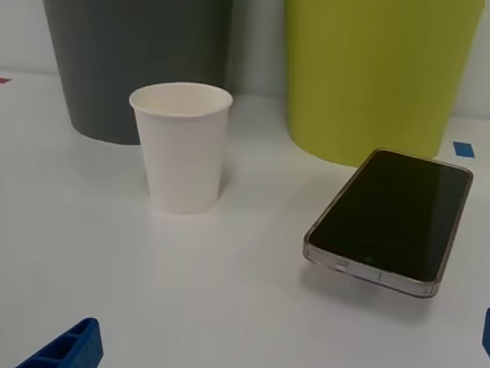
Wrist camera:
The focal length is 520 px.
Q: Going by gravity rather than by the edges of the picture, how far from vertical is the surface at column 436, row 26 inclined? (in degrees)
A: Approximately 9°
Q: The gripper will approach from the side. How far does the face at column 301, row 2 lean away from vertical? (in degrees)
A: Approximately 6°
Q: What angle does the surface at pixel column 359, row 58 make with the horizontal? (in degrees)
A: Approximately 83°
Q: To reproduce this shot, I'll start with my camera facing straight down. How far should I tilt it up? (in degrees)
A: Approximately 62°
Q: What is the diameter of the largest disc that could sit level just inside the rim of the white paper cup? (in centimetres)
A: Approximately 6.5 centimetres
